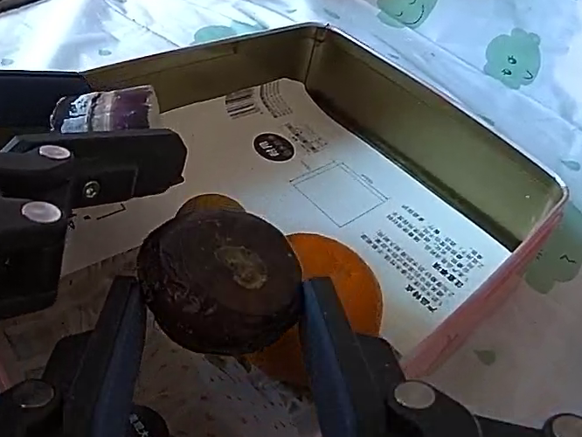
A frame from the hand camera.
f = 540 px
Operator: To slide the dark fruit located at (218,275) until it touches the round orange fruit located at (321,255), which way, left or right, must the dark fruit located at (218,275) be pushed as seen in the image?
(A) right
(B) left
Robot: A
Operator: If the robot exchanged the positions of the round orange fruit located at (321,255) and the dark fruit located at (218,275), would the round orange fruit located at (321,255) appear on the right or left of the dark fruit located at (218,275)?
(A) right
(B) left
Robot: B
